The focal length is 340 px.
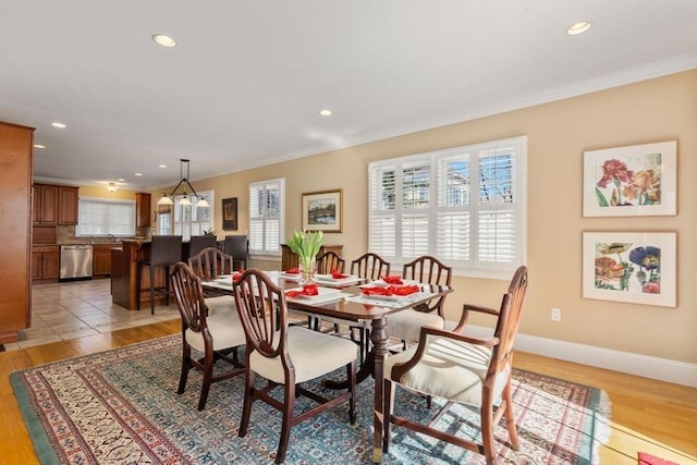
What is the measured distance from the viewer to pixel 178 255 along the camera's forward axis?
5352 mm

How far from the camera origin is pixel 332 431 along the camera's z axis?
2.00 meters

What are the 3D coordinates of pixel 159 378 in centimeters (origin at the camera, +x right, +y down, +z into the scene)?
(-152, 117, 271)

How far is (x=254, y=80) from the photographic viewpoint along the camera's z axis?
117 inches

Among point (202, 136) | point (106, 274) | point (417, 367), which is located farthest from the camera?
point (106, 274)

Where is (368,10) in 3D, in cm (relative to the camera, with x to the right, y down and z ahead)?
(12, -132, 201)

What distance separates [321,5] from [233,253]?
15.8 feet

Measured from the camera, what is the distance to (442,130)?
396 cm

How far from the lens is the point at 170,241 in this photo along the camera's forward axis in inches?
205

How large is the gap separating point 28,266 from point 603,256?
589 cm

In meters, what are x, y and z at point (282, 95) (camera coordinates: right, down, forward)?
(-0.64, -1.34, 3.30)

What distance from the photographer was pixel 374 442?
5.85 ft

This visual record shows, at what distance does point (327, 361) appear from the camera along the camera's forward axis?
1.92 meters

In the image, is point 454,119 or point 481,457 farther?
point 454,119

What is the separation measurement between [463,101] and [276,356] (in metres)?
3.02

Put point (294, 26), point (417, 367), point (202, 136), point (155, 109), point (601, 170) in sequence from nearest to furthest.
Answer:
point (417, 367)
point (294, 26)
point (601, 170)
point (155, 109)
point (202, 136)

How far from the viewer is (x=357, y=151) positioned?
479cm

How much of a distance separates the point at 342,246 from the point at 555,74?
316 centimetres

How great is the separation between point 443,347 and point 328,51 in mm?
2174

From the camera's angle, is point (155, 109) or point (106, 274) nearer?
point (155, 109)

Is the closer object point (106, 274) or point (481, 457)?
point (481, 457)

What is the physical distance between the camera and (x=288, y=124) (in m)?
4.21

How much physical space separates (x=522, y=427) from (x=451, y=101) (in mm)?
2880
